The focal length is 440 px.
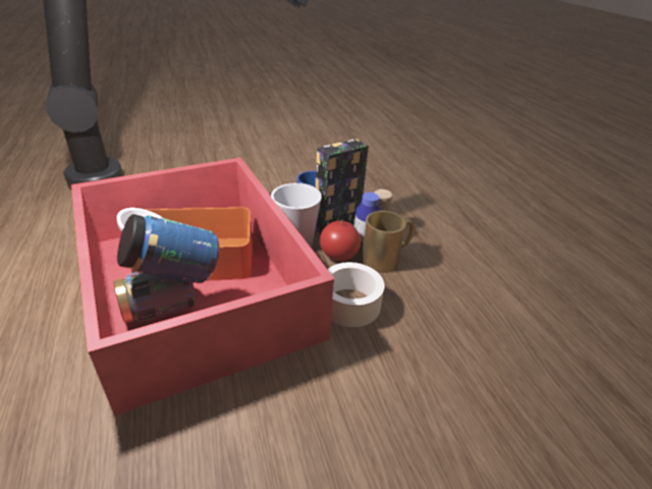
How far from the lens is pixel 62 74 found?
85.1cm

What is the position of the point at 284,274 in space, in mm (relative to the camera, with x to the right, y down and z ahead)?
(-70, 51, 751)

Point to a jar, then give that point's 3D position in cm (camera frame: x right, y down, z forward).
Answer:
(152, 296), at (-24.9, 7.5, 63.6)

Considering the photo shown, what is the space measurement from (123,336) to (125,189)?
1.259 feet

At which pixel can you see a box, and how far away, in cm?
[340, 181], 82.2 cm

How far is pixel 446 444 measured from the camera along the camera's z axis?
1.768 feet

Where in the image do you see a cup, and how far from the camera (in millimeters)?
[297, 200], 844 millimeters

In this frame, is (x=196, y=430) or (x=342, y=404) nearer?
(x=196, y=430)

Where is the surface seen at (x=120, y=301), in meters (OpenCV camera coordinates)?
(-0.288, 0.079, 0.623)

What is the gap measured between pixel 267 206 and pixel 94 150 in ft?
1.532

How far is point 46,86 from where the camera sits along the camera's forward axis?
153.4cm

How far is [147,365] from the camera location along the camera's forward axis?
0.528 m

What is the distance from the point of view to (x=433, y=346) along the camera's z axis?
0.663 m

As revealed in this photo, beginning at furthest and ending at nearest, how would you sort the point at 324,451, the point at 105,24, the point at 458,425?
the point at 105,24 → the point at 458,425 → the point at 324,451

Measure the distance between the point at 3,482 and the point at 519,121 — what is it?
1542 millimetres

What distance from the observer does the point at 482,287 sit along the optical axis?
0.778 m

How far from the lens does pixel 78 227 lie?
2.172 feet

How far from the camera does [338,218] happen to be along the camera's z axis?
871 mm

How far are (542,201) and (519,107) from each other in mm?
692

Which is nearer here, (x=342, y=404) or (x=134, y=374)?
(x=134, y=374)
